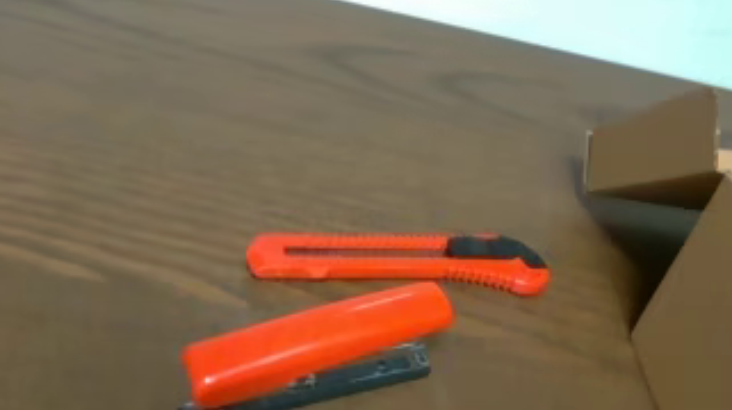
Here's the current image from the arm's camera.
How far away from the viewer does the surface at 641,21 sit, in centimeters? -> Approximately 59.5 centimeters.
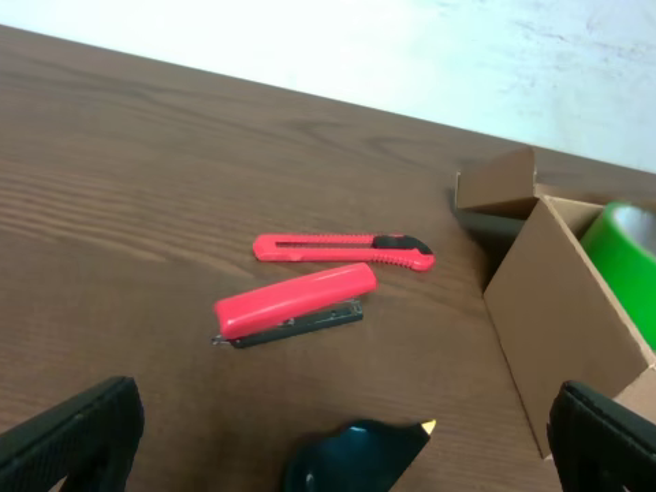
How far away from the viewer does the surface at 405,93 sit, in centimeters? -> Approximately 58.2 centimeters.
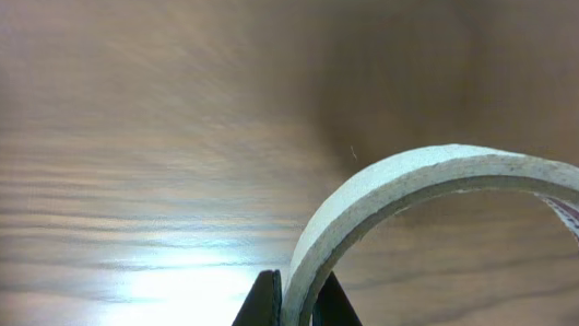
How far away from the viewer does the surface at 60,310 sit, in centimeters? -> Approximately 18.5 centimeters.
